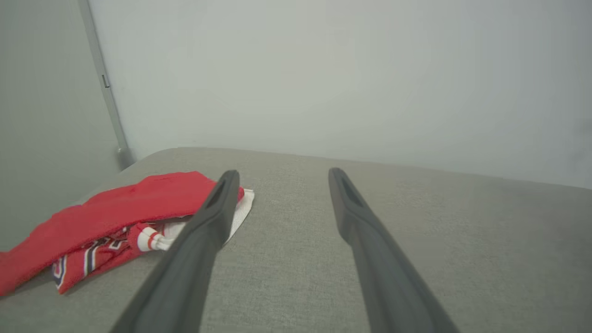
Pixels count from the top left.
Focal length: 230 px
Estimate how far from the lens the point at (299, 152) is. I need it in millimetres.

702 mm

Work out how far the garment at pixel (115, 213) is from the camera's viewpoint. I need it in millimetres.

241 mm

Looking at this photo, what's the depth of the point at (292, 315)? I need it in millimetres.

201 mm

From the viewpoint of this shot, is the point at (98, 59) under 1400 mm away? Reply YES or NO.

YES

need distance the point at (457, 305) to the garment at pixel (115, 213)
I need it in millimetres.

365 mm

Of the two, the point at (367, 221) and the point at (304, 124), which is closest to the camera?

the point at (367, 221)

